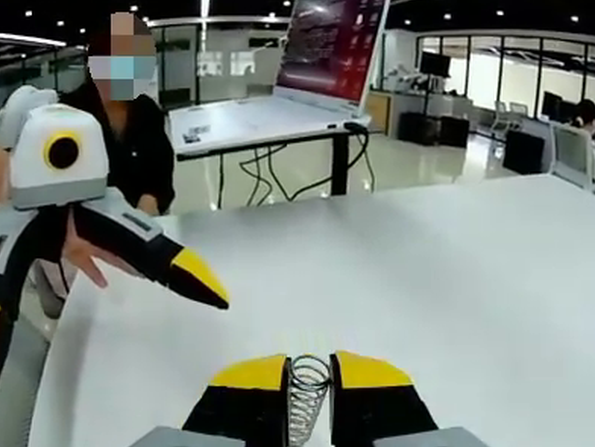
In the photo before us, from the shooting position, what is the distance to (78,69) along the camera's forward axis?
4068 millimetres

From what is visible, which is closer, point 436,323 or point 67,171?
point 67,171

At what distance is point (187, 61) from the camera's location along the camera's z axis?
493.9 centimetres

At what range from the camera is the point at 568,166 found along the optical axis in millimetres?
1696

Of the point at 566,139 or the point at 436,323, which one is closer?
the point at 436,323

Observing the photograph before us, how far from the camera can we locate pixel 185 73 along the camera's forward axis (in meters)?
5.012

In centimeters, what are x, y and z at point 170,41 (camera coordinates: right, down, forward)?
(-225.0, -319.2, 473.0)

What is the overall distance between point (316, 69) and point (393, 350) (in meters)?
0.452

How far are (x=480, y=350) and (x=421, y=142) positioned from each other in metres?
4.892

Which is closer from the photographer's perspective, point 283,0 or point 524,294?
point 524,294

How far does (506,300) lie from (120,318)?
41.0cm

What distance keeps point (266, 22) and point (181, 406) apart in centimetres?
598.9

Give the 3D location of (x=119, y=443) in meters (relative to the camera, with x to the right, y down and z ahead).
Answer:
(-0.124, 0.153, 0.159)

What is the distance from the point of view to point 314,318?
294 millimetres

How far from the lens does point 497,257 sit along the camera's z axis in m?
0.381

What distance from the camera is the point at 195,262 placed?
0.694ft

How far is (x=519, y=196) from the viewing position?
1.981 feet

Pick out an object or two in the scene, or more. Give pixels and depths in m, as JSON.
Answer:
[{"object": "spring", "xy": [308, 393], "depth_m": 0.111}]
